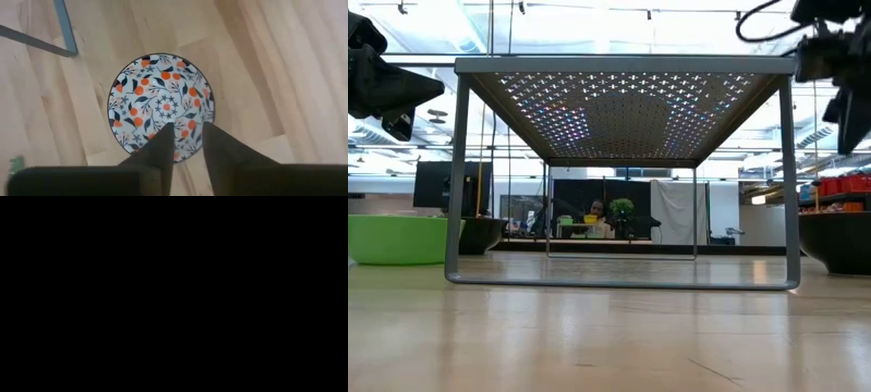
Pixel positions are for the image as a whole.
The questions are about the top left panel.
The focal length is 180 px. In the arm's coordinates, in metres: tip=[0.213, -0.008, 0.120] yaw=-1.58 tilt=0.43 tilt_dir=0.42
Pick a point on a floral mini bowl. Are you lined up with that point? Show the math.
Floral mini bowl: pixel (164, 103)
Where the gripper would land: (198, 116)
Gap right in the picture ~ -0.046 m
Gap up in the picture ~ 0.016 m
Picture right, in the arm's axes = (cos(yaw), sin(yaw)) = (cos(-1.58), sin(-1.58)) = (-0.009, -1.000)
Picture up, in the arm's axes = (-sin(yaw), cos(yaw)) = (1.000, -0.009)
Move = gap right * picture right + gap up * picture up = -0.046 * (-0.009, -1.000) + 0.016 * (1.000, -0.009) = (0.016, 0.046) m
Goal = tip + move = (0.213, -0.008) + (0.016, 0.046) = (0.229, 0.038) m
Length of the move = sqrt(0.016**2 + 0.046**2) = 0.049 m
Lined up (within 0.02 m)? 0.049 >= 0.02, so no
